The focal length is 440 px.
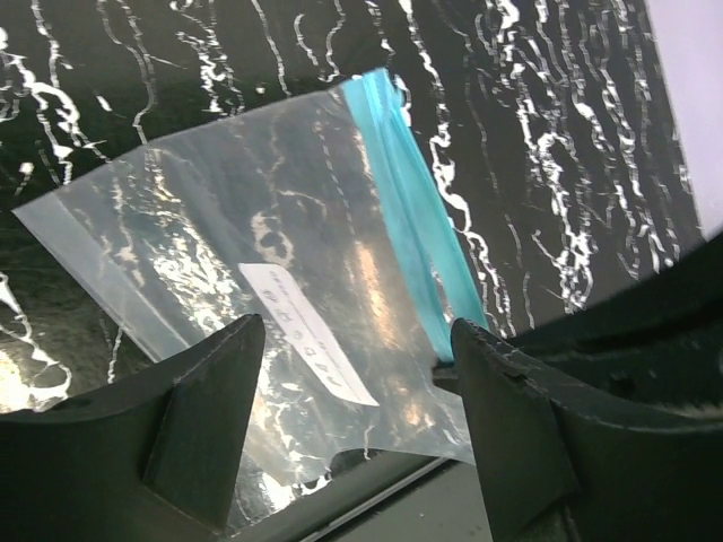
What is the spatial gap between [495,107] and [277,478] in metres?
0.374

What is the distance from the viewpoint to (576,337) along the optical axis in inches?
5.67

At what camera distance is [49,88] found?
259mm

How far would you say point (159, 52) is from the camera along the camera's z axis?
0.289 meters

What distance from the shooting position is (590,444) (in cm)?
6.6

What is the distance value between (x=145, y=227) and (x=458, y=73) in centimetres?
30.3

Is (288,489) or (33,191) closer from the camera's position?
(33,191)

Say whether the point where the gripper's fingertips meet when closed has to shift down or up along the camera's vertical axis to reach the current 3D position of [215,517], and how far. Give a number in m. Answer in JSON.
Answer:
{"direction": "down", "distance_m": 0.039}

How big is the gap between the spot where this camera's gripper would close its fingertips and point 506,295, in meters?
0.296

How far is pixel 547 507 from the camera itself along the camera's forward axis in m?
0.079

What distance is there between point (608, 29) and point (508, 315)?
1.244 ft

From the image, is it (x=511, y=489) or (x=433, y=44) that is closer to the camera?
(x=511, y=489)

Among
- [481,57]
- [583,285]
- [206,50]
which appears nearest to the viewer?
[206,50]

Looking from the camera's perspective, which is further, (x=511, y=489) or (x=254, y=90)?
(x=254, y=90)

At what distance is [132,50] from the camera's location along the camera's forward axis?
11.08 inches

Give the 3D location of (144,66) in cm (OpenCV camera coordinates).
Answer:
(-14.3, -13.6, 28.4)

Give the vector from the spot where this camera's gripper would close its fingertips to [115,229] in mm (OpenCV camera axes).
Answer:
(-149, -47, 117)

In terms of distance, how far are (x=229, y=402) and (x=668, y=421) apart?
3.71 inches

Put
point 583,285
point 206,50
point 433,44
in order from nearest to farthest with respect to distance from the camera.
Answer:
point 206,50 < point 433,44 < point 583,285

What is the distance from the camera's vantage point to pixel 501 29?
0.436 metres

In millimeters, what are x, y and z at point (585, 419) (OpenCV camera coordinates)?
(35, 23, 69)

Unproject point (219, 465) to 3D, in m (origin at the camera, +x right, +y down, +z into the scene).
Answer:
(-0.035, 0.046, 0.106)

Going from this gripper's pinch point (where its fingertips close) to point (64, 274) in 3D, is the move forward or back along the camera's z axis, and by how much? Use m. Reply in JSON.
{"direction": "forward", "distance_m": 0.107}

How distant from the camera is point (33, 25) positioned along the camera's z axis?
258 millimetres

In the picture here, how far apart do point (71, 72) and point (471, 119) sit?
1.031 ft

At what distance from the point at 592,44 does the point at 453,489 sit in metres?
0.502

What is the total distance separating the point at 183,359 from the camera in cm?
10.2
